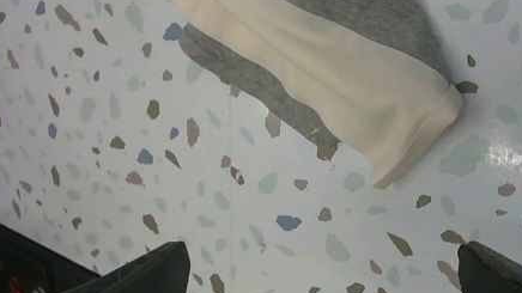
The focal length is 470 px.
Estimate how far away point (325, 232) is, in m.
0.296
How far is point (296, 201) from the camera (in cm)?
30.0
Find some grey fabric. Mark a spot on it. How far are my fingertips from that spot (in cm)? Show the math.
Where the fingertips would meet: at (321, 248), depth ≈ 14.9 cm
Grey fabric: at (237, 71), depth ≈ 28.5 cm
Ahead = object depth - fingertip depth = 28.5 - 14.9 = 13.6 cm
Right of the fingertips ≈ -5.2 cm
Down from the fingertips ≈ -9.1 cm
Distance = sqrt(ahead^2 + right^2 + down^2) = sqrt(13.6^2 + (-5.2)^2 + (-9.1)^2) = 17.2 cm
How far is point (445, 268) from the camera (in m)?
0.261
